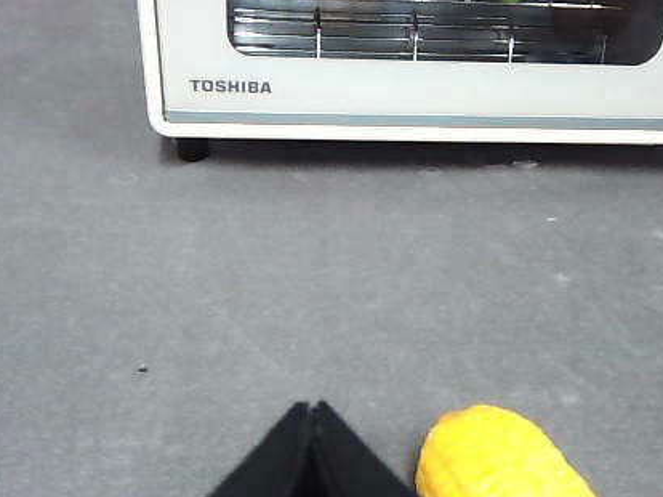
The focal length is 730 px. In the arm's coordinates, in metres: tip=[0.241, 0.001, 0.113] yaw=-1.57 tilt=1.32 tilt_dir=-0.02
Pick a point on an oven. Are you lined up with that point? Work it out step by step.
Oven: at (559, 7)
Where the gripper would land if lowered vertically: below the picture
Error right in the picture ≈ 0.125 m
Error up in the picture ≈ 0.299 m
Picture right, in the arm's axes = (cos(yaw), sin(yaw)) = (cos(-1.57), sin(-1.57)) = (0.001, -1.000)
Picture up, in the arm's axes = (-sin(yaw), cos(yaw)) = (1.000, 0.001)
Move = error right × picture right + error up × picture up = 0.125 × (0.001, -1.000) + 0.299 × (1.000, 0.001) = (0.299, -0.125) m
Target = tip + move = (0.241, 0.001) + (0.299, -0.125) = (0.540, -0.124) m
Length of the move = √(0.299² + (-0.125)²) = 0.324 m
Lined up (within 0.02 m)? 0.324 ≥ 0.02, so no
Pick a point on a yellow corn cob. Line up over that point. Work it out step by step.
Yellow corn cob: at (492, 472)
Where the gripper would land if lowered vertically: below the picture
Error right in the picture ≈ 0.055 m
Error up in the picture ≈ 0.056 m
Picture right, in the arm's axes = (cos(yaw), sin(yaw)) = (cos(-1.57), sin(-1.57)) = (0.001, -1.000)
Picture up, in the arm's axes = (-sin(yaw), cos(yaw)) = (1.000, 0.001)
Move = error right × picture right + error up × picture up = 0.055 × (0.001, -1.000) + 0.056 × (1.000, 0.001) = (0.056, -0.055) m
Target = tip + move = (0.241, 0.001) + (0.056, -0.055) = (0.297, -0.054) m
Length of the move = √(0.056² + (-0.055)²) = 0.078 m
Lined up before moving (within 0.02 m)? 0.078 ≥ 0.02, so no
